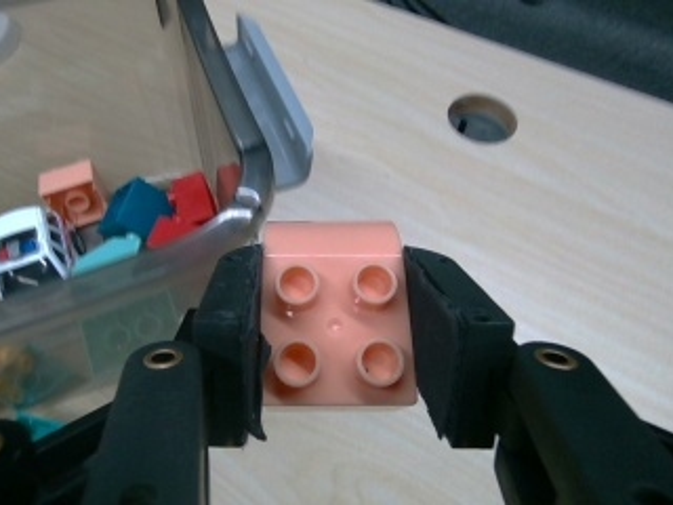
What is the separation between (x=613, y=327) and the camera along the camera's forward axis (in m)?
0.272

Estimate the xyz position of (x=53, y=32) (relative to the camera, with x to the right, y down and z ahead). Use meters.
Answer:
(-0.136, -0.106, 0.206)

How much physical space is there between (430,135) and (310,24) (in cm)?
15.3

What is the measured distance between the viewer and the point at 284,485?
8.67 inches

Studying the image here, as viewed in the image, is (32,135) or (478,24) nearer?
(32,135)

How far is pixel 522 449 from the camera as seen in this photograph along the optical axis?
6.6cm

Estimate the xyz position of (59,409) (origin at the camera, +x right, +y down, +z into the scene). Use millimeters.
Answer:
(-145, 82, 225)

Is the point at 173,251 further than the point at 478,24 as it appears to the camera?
No

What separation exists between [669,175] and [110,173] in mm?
375

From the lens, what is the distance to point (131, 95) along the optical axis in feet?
0.817

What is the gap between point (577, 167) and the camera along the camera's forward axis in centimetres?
32.8

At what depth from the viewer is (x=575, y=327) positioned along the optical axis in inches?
10.65

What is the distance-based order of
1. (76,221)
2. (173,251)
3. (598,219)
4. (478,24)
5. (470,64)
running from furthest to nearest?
1. (478,24)
2. (470,64)
3. (598,219)
4. (76,221)
5. (173,251)

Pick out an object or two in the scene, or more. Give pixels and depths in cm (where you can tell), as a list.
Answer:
- clear brown bin (253,200)
- salmon-pink four-stud brick (335,306): 8.8 cm

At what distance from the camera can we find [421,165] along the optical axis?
321mm

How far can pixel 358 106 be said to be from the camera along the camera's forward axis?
13.59 inches

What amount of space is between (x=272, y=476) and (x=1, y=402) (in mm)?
132
